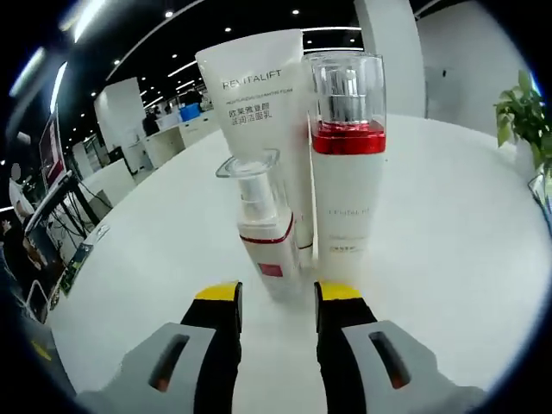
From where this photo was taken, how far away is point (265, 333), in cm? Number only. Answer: 12.2
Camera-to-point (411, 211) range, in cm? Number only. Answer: 19.5
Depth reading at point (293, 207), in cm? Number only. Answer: 12.0
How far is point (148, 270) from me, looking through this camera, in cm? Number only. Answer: 19.3
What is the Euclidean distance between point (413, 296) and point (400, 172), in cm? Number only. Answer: 23.2
